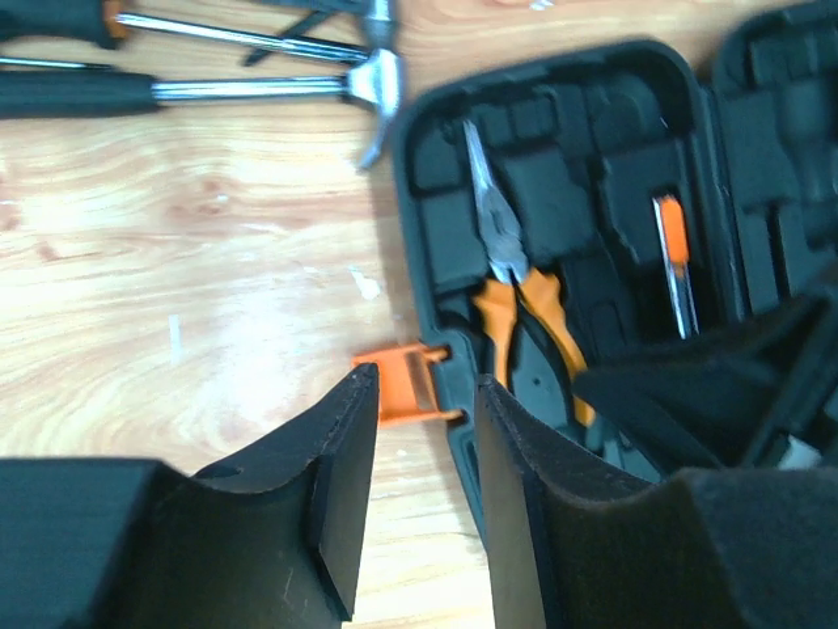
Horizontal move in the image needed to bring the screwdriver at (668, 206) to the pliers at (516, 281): left.
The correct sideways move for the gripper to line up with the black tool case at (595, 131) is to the right.
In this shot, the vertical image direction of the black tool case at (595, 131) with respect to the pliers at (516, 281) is up.
